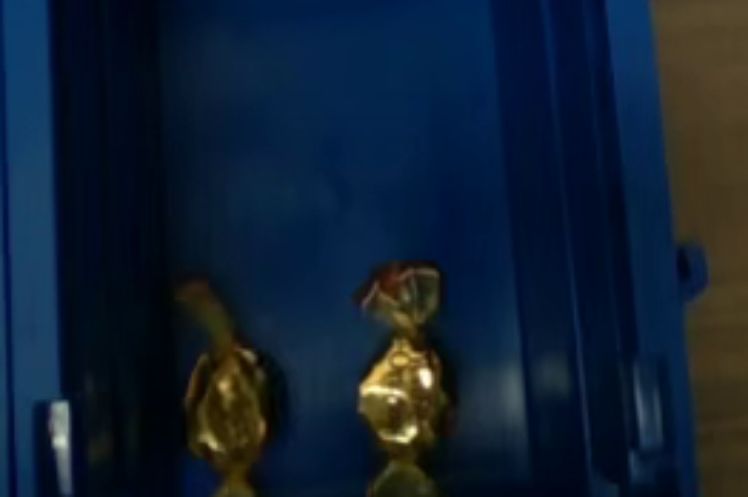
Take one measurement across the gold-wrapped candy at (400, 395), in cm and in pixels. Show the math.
Real size ≈ 1.9 cm
Opposite edges: (360, 396), (446, 394)
Size in the image = √((446 - 360)² + (396 - 394)²) = 86 px
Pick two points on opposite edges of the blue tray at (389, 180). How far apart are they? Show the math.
Real size ≈ 9.8 cm
Opposite edges: (9, 190), (663, 173)
Size in the image = √((663 - 9)² + (190 - 173)²) = 654 px
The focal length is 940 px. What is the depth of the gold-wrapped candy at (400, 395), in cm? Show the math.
Depth = focal length × real size / size in the image = 940 × 1.9 / 86 = 20.8 cm
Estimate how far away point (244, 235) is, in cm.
21.7
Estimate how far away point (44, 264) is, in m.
0.14
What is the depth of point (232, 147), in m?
0.22
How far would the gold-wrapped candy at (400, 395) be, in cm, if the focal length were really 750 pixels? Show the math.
Depth = focal length × real size / size in the image = 750 × 1.9 / 86 = 16.6 cm
